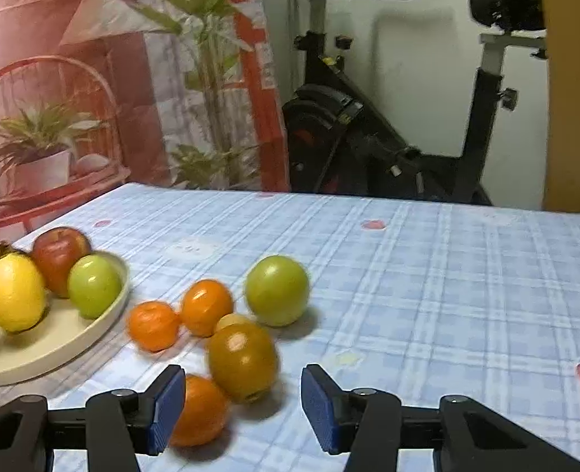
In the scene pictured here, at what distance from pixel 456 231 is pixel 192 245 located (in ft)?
0.901

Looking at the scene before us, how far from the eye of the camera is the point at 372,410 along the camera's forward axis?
0.086 m

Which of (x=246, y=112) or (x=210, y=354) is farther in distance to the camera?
(x=246, y=112)

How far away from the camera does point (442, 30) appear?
1.153 metres

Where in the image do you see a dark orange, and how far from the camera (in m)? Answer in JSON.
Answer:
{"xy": [243, 361], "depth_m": 0.210}

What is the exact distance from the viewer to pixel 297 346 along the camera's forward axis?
0.266m

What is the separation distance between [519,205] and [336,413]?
4.231 feet

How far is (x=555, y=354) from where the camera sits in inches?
8.80

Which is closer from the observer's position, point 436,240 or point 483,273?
point 483,273

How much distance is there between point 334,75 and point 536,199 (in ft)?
2.348

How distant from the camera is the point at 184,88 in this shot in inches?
42.28

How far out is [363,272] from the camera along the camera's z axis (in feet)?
1.139

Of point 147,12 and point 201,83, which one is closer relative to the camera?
point 147,12

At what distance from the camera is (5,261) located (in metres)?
0.285

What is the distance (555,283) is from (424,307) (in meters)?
0.124

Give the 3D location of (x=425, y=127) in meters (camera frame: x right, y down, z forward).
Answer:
(0.466, -0.371, 1.345)

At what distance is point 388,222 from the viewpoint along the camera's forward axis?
442 millimetres

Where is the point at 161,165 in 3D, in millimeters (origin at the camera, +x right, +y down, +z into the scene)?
(-345, -197, 1092)
